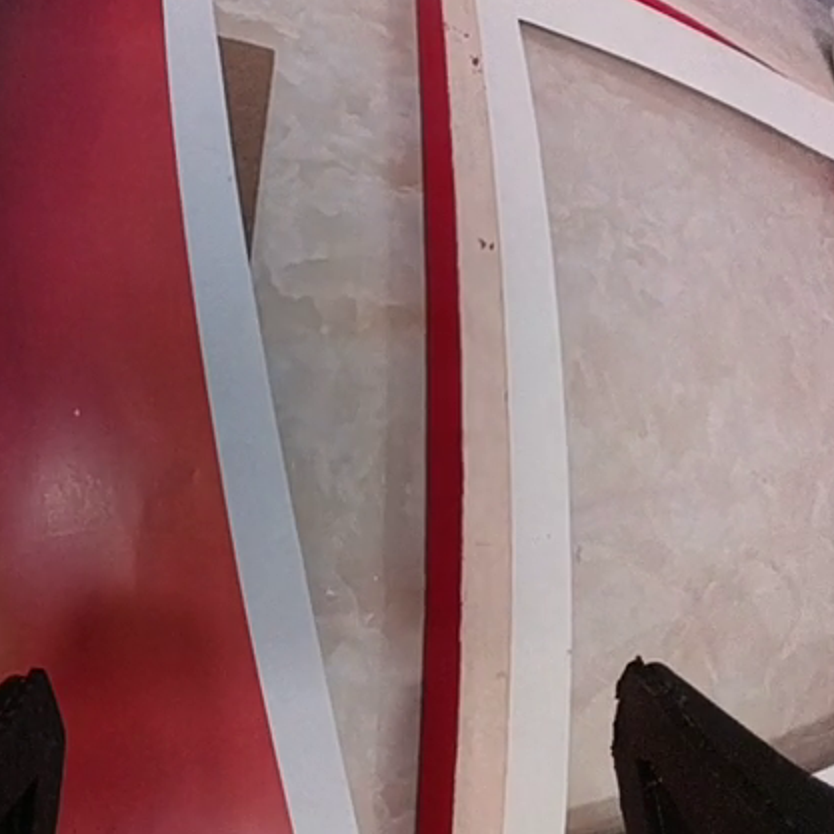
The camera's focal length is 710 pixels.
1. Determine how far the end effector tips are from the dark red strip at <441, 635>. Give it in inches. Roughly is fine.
About 4 inches.
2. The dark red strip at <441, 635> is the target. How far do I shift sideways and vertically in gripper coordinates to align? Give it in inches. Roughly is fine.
Right: 1 inch, down: 2 inches.
